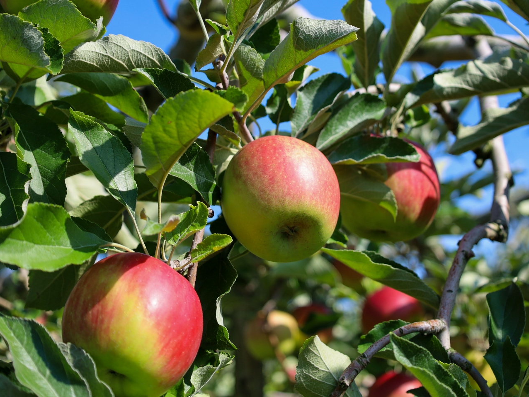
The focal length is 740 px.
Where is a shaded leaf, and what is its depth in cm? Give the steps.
Pixel: (387, 274)
Endpoints: (323, 247), (437, 298)
Apparent size = sqrt((437 - 323)^2 + (298 - 247)^2) = 125 px
True size ≈ 7.6 cm
Distance from the camera = focal length * true size / apparent size = 740 * 7.6 / 125 = 45.0 cm
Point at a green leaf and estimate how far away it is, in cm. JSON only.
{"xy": [476, 81], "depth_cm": 55.4}
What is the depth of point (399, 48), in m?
0.538
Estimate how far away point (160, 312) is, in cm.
34.2
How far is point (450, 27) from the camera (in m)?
0.568
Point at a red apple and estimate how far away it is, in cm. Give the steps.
Pixel: (280, 198)
Endpoints: (261, 137), (300, 258)
Apparent size = sqrt((300 - 261)^2 + (258 - 137)^2) = 127 px
True size ≈ 6.8 cm
Distance from the camera = focal length * true size / apparent size = 740 * 6.8 / 127 = 39.6 cm
